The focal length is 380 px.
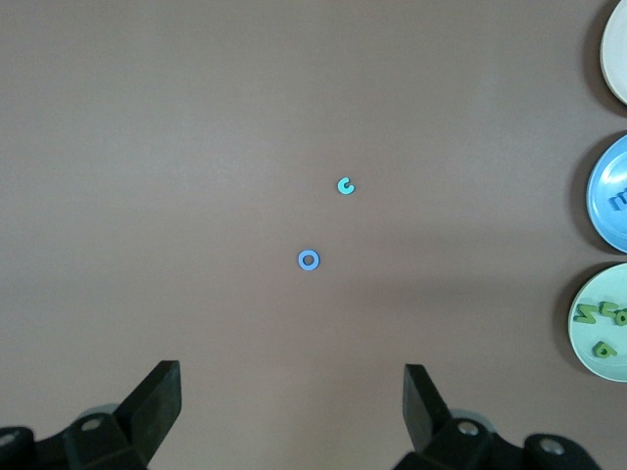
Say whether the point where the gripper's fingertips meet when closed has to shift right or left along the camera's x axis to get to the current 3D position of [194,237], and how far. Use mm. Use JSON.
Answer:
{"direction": "left", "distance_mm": 187}

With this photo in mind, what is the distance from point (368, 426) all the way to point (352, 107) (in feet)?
1.749

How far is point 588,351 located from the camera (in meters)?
0.623

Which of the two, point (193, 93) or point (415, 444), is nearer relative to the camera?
point (415, 444)

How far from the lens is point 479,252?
61.5 centimetres

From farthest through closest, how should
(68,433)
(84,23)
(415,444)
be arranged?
(84,23) → (415,444) → (68,433)

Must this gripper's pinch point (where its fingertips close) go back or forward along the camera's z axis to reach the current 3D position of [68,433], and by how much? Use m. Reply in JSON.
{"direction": "back", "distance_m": 0.062}

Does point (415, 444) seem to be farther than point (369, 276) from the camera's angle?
No

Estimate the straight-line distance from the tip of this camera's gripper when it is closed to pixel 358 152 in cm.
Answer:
48.3

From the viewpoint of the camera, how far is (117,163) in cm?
60.1

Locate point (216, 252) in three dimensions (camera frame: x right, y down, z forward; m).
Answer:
(-0.163, 0.021, 0.617)

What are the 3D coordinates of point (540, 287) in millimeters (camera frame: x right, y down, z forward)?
(369, 79, 621)

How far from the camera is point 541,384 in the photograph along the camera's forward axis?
64.1 cm

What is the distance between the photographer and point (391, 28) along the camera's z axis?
57.6 centimetres

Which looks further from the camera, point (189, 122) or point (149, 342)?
point (149, 342)

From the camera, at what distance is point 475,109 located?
590 millimetres

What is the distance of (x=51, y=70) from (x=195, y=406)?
591 mm

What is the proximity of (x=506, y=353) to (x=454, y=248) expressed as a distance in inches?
8.06

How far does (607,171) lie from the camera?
1.958ft

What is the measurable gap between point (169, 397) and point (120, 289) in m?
0.556

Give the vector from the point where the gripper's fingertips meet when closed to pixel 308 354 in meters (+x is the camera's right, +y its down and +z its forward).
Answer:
(-0.004, 0.132, 0.472)

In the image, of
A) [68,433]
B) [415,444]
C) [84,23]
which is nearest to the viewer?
[68,433]

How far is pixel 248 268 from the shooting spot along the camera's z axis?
2.033 ft

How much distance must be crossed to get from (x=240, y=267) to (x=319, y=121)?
0.870 feet

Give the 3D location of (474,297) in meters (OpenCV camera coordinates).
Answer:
(0.261, 0.096, 0.624)

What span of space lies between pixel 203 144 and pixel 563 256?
0.609 metres

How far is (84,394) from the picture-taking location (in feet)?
2.120
